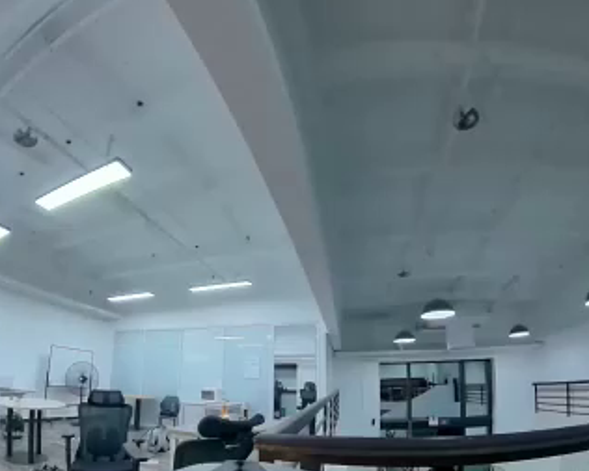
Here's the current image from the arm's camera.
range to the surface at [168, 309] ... 5.65 meters
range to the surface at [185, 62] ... 2.25 meters
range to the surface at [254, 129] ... 1.18 meters
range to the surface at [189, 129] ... 2.86 meters
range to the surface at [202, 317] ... 5.51 meters
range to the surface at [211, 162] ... 3.32 meters
